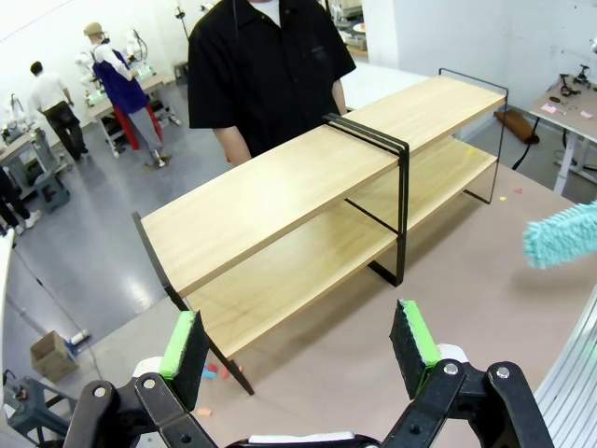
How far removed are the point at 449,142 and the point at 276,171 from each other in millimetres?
567

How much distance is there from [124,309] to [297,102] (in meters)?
1.688

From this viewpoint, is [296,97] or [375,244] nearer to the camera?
[375,244]

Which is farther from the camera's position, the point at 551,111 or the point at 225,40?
the point at 551,111

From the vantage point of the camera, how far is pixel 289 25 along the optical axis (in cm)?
71.3

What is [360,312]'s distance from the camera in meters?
0.718

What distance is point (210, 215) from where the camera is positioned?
19.56 inches

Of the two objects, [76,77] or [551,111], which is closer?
[551,111]

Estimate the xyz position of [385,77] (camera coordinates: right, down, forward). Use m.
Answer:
(0.495, -0.859, 1.743)

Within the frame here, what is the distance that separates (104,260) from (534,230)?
2517 millimetres

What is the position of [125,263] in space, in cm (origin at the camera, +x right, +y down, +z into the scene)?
(-120.1, 24.1, 214.0)

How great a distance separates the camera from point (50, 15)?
287.3 cm

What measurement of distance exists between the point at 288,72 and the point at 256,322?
0.574 metres

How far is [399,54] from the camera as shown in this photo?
1.831 meters

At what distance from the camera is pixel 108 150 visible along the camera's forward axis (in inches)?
146.25

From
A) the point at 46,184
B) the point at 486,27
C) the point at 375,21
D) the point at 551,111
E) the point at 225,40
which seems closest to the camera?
the point at 225,40

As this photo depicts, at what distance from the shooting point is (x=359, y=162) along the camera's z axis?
1.734 feet

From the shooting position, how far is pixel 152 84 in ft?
9.436

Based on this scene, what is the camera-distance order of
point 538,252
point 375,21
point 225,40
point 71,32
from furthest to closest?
1. point 71,32
2. point 375,21
3. point 225,40
4. point 538,252

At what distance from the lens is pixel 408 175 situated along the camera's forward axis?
54.2cm

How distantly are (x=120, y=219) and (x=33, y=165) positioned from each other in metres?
1.818

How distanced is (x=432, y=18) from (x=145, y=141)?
2.671 m

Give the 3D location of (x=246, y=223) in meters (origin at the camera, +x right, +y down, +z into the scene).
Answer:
(-0.072, -0.008, 0.469)
